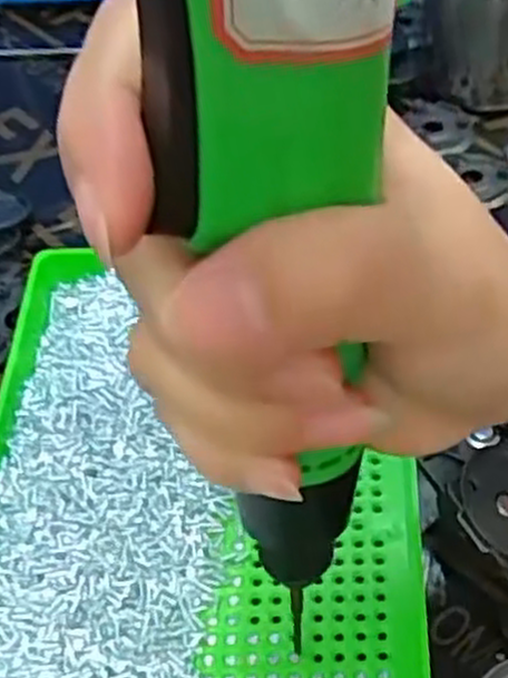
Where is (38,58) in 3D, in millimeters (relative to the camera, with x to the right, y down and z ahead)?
(-118, -153, 544)

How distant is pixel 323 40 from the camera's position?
138 millimetres

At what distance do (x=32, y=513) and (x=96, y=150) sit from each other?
0.168 meters

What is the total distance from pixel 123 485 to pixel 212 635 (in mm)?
59

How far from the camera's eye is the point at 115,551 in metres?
0.279

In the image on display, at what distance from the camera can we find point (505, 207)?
418 millimetres

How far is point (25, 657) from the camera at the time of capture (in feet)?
0.825

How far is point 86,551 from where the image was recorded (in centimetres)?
27.5

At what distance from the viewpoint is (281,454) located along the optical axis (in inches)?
6.93

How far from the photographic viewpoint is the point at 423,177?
177 millimetres

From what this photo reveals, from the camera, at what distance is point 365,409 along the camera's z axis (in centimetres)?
17.1

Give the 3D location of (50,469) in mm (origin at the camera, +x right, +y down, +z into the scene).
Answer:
(-67, 45, 295)

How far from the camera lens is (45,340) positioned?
1.147 ft

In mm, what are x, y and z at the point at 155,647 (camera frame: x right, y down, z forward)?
(-31, 97, 263)

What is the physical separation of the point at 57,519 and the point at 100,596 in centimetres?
2.9

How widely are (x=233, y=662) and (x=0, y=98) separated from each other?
14.53 inches
